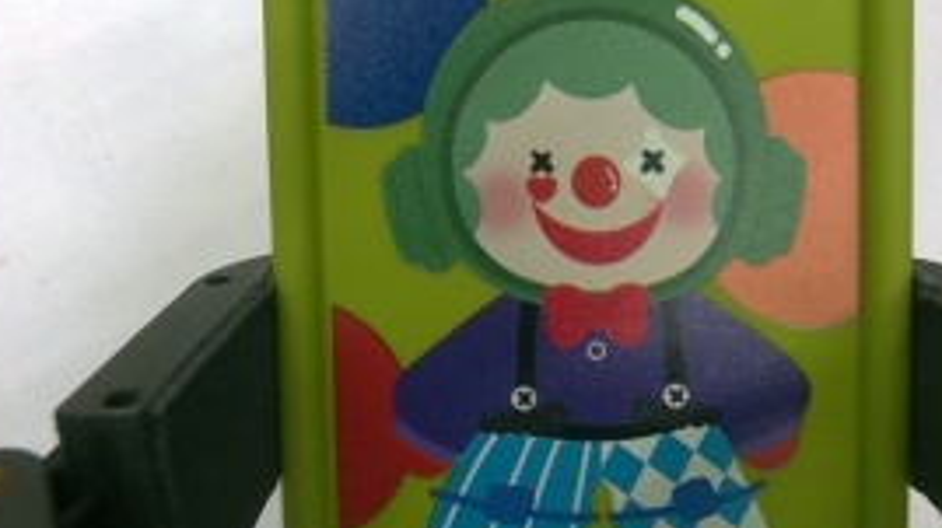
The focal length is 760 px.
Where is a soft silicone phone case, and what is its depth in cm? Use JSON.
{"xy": [586, 12], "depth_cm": 8.1}
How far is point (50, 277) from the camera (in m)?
0.176
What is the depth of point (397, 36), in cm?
8.2
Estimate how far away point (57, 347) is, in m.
0.168
